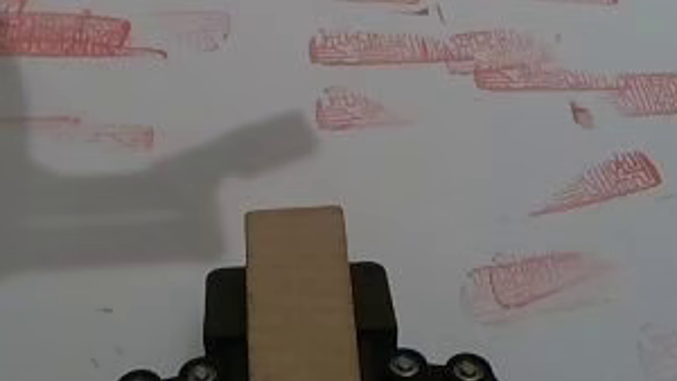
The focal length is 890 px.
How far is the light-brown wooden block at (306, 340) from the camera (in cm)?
14.3
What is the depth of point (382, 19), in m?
0.22
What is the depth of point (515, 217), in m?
0.20
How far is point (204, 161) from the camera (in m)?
0.20
